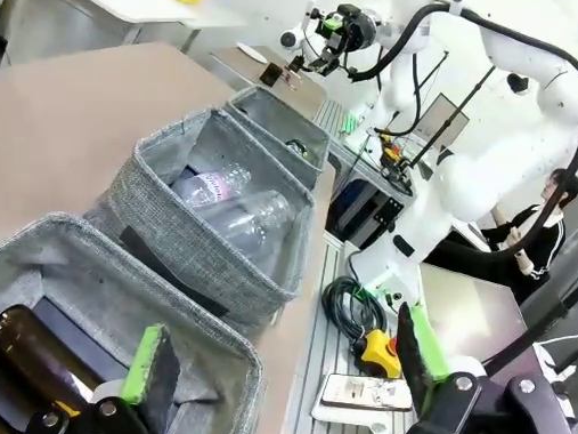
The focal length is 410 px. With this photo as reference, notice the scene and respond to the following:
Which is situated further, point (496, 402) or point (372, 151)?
point (372, 151)

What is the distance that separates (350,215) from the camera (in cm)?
219.8

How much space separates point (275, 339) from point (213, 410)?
0.149m

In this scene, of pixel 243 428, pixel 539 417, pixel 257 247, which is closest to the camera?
pixel 539 417

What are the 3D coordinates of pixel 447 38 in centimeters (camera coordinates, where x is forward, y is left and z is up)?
(261.7, -113.9, 126.1)

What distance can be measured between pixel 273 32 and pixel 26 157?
2.687 meters

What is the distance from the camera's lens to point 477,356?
2.911 ft

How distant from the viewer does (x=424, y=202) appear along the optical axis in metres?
0.900

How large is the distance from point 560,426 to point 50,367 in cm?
28.7

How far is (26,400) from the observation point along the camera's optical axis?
0.788ft

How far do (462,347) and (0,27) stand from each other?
9.331 ft

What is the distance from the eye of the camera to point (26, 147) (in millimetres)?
433

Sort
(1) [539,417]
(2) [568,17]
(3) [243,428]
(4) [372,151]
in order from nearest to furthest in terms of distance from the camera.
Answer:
1. (1) [539,417]
2. (3) [243,428]
3. (4) [372,151]
4. (2) [568,17]

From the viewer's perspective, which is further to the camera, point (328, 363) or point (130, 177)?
point (328, 363)

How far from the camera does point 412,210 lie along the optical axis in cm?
91.8

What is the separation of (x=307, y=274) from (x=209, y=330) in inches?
12.09

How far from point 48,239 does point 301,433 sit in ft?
1.489

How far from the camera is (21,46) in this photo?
5.667 feet

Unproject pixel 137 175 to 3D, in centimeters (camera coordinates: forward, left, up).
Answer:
(35.4, 13.6, 3.8)

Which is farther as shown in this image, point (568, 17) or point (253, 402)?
point (568, 17)

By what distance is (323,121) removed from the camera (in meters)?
2.019

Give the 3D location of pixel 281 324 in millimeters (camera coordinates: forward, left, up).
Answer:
(502, 9, -134)

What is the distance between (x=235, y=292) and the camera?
0.388 meters
